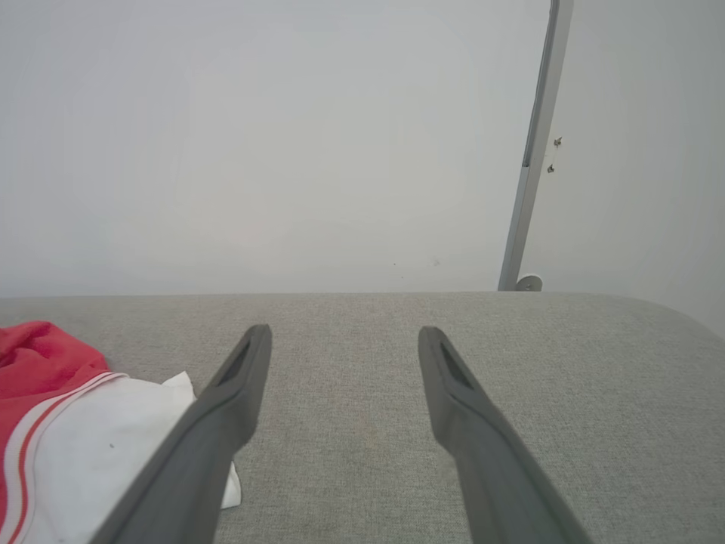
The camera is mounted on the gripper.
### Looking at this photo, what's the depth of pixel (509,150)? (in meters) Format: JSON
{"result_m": 0.499}

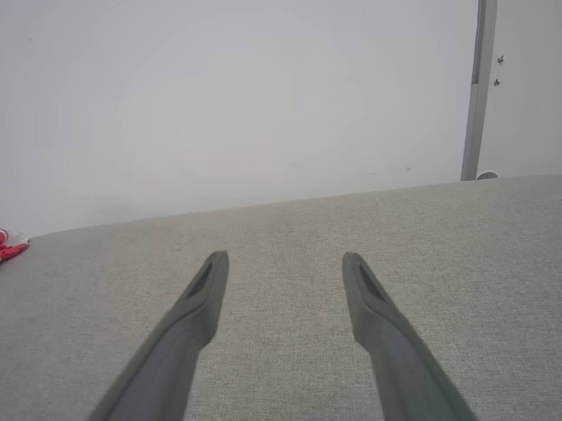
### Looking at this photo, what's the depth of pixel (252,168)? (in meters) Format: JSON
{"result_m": 0.597}

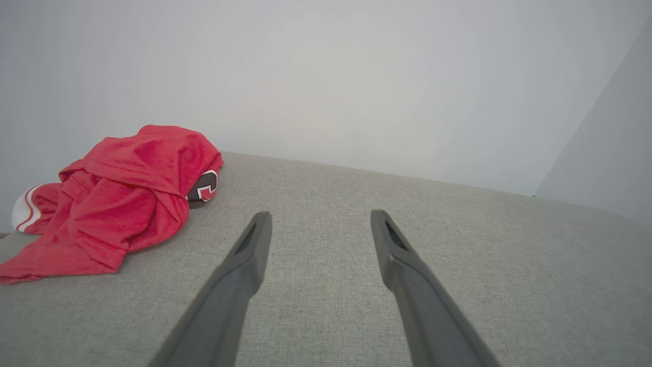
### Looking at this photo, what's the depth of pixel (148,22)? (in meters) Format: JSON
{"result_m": 0.462}

